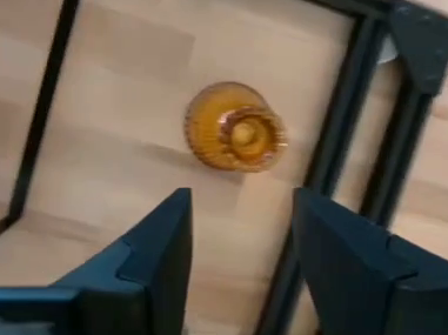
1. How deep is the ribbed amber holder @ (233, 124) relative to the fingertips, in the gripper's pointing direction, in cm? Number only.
13.3
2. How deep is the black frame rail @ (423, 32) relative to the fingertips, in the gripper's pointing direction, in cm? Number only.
20.3
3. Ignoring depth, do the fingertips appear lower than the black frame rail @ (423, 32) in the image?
yes
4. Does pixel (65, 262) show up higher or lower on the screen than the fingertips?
lower
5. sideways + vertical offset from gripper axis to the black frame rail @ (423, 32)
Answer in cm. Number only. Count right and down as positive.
14.9, -3.6
